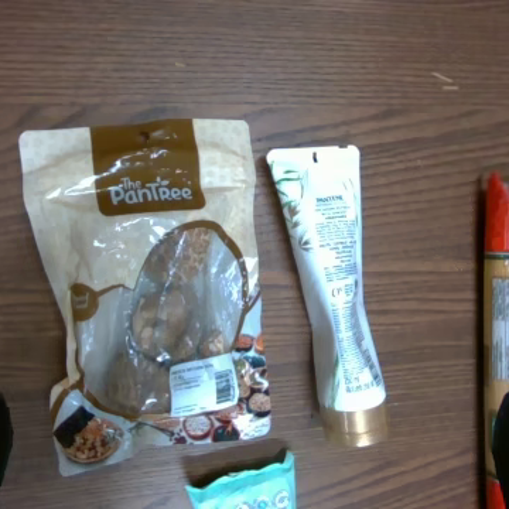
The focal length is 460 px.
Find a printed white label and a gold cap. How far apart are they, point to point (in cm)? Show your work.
Printed white label: pixel (204, 379), depth ≈ 31.5 cm
Gold cap: pixel (354, 429), depth ≈ 31.1 cm
Gap across the image ≈ 10.7 cm
Depth gap = 31.5 − 31.1 = 0.4 cm
Straight-line distance = √(gap across the image² + depth gap²) = √(10.7² + 0.4²) = 10.7 cm
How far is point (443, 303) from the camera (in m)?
0.376
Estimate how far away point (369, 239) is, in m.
0.361
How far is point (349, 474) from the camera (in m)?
0.365
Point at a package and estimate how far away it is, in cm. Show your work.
Location: (137, 190)
Edge pixels: (134, 125), (161, 444)
Size in pixels = √((161 − 134)² + (444 − 125)²) = 320 px
Real size ≈ 21.6 cm
Distance from the camera = focal length × real size ÷ size in pixels = 460 × 21.6 ÷ 320 = 31.1 cm
